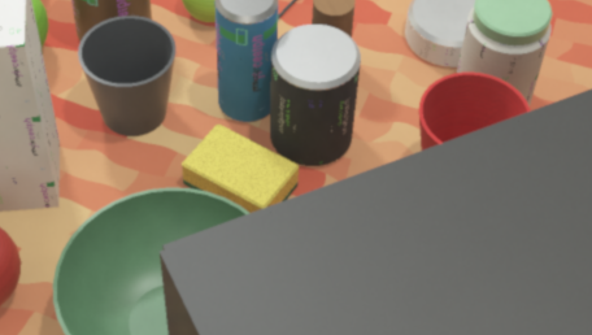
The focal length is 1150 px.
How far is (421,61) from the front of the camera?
3.616 ft

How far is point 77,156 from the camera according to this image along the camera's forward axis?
1.018 metres

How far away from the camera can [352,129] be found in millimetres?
1014

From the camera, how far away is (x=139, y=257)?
3.068 feet

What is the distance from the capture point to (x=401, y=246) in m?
0.645

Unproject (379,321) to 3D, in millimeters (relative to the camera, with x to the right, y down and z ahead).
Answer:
(44, 82, 615)

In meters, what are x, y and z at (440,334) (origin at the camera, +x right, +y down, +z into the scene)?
(0.076, 0.088, 0.611)

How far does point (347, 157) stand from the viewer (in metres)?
1.027

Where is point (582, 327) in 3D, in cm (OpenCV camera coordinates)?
(15.1, 8.5, 61.6)

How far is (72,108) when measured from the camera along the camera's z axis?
3.452ft

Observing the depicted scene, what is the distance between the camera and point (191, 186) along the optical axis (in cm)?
99.6

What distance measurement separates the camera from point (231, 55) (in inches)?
38.50
